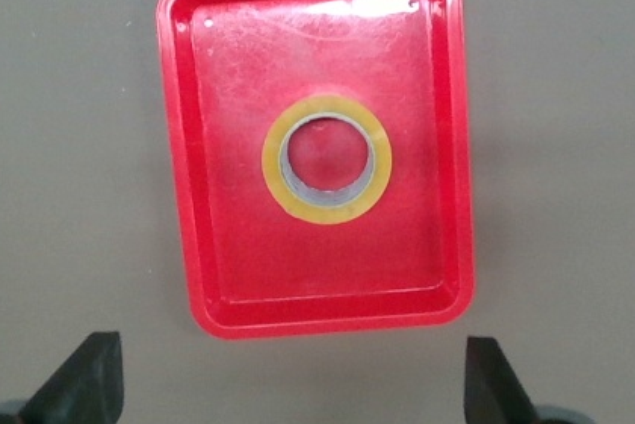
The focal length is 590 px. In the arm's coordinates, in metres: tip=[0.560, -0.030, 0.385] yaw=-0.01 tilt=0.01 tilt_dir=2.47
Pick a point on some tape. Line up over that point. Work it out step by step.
Tape: pixel (319, 206)
Spot straight below the gripper: (326, 156)
Error right in the image ~ -0.006 m
Error up in the image ~ -0.037 m
Image right, in the arm's axes = (cos(yaw), sin(yaw)) = (cos(-0.01), sin(-0.01)) = (1.000, -0.010)
Image up, in the arm's axes = (-sin(yaw), cos(yaw)) = (0.010, 1.000)
Move = error right * image right + error up * image up = -0.006 * (1.000, -0.010) + (-0.037) * (0.010, 1.000) = (-0.006, -0.037) m
Goal = tip + move = (0.560, -0.030) + (-0.006, -0.037) = (0.554, -0.067) m
Length of the move = sqrt((-0.006)**2 + (-0.037)**2) = 0.037 m
Lined up already (within 0.02 m)? 0.037 >= 0.02, so no
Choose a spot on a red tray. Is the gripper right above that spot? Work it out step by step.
Red tray: pixel (315, 77)
Spot straight below the gripper: (326, 156)
Error right in the image ~ -0.010 m
Error up in the image ~ 0.073 m
Image right, in the arm's axes = (cos(yaw), sin(yaw)) = (cos(-0.01), sin(-0.01)) = (1.000, -0.010)
Image up, in the arm's axes = (-sin(yaw), cos(yaw)) = (0.010, 1.000)
Move = error right * image right + error up * image up = -0.010 * (1.000, -0.010) + 0.073 * (0.010, 1.000) = (-0.009, 0.073) m
Goal = tip + move = (0.560, -0.030) + (-0.009, 0.073) = (0.551, 0.043) m
Length of the move = sqrt((-0.009)**2 + 0.073**2) = 0.074 m
Lined up (within 0.02 m)? 0.074 >= 0.02, so no
